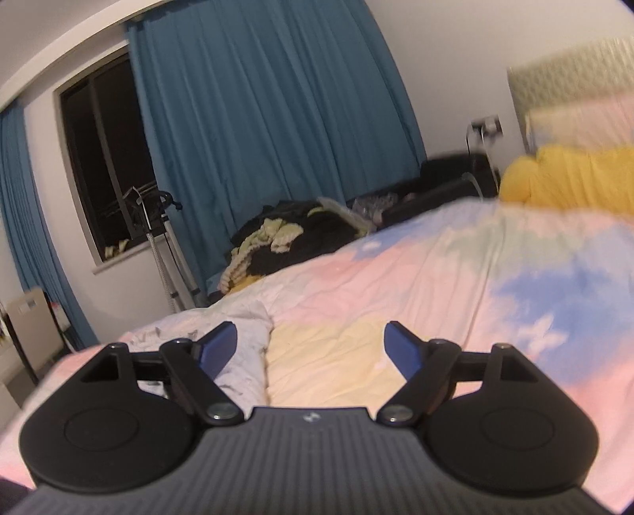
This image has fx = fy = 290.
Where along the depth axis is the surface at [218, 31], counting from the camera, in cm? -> 142 centimeters
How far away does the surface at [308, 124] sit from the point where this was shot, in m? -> 1.67 meters
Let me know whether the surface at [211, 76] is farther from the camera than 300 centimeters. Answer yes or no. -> no
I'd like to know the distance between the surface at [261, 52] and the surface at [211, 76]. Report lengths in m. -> 0.35 meters
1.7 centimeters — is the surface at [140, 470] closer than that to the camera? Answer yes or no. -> no
